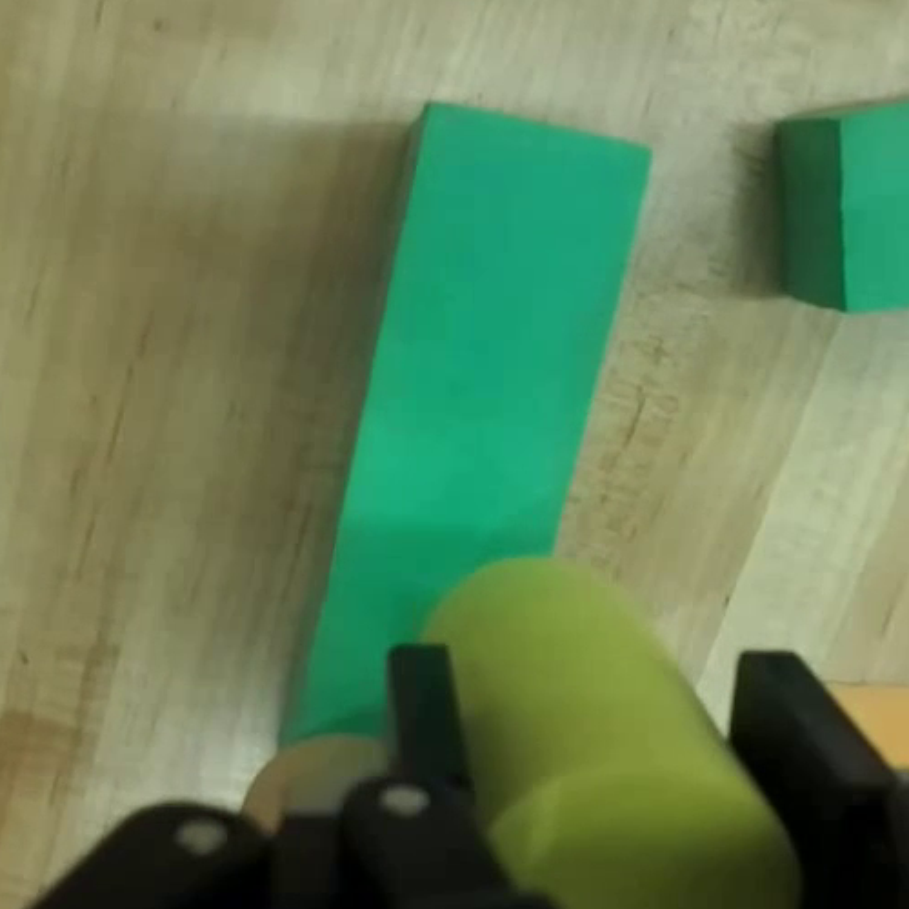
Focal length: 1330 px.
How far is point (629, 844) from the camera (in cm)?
14.2
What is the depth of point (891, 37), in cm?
27.5
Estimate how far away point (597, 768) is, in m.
0.141
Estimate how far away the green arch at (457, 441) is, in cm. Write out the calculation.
Real size ~ 3.7 cm
Opposite edges: (359, 420), (574, 468)
Apparent size = sqrt((574 - 359)**2 + (468 - 420)**2) = 220 px
Depth = focal length * real size / apparent size = 1330 * 3.7 / 220 = 22.4 cm
